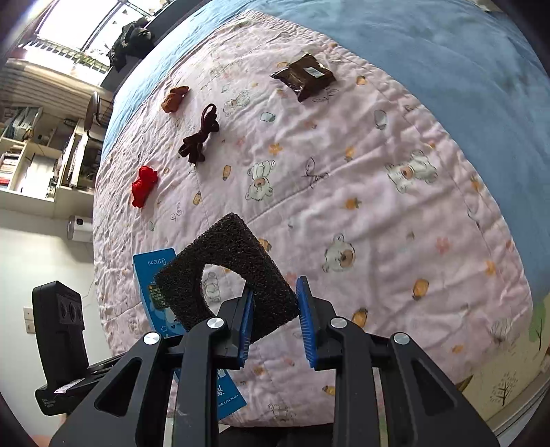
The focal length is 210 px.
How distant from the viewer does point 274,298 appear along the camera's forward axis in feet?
0.34

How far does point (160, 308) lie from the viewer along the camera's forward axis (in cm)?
15.8

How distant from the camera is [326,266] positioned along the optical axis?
219 mm

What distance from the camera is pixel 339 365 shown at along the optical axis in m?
0.06

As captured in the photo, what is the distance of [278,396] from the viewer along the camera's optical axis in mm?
228

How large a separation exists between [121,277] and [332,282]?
1.723 feet

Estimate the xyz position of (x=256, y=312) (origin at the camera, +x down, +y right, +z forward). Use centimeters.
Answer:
(4.3, -0.9, 10.5)

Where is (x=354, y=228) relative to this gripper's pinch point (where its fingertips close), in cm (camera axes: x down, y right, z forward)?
(-3.9, 8.4, 8.0)

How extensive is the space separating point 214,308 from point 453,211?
0.33m

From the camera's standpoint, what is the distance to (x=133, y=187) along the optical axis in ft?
1.29

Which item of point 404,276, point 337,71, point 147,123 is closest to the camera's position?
point 404,276

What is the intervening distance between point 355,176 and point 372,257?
0.09 m

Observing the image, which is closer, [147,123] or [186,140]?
[186,140]

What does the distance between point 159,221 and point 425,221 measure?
0.43 metres

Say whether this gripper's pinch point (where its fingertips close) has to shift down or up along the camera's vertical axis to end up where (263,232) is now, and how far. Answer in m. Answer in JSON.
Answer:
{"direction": "up", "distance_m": 0.034}

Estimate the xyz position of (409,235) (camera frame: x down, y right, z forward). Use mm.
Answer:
(4, 137, 181)

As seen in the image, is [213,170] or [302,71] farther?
[213,170]

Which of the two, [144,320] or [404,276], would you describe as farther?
[144,320]

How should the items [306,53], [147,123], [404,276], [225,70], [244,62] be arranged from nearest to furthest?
[404,276] < [306,53] < [244,62] < [225,70] < [147,123]

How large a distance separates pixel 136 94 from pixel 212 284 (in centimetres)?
101.5

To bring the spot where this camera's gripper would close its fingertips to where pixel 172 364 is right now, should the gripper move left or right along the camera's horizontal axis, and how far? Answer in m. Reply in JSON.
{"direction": "left", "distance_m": 0.041}

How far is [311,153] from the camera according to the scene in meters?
0.24

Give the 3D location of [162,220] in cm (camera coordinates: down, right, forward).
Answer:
(-2.1, -22.0, 37.5)

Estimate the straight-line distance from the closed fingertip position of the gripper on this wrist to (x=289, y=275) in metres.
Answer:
0.11

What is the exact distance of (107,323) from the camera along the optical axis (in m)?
0.48

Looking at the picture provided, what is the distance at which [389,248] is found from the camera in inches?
7.48

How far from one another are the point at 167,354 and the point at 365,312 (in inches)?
7.57
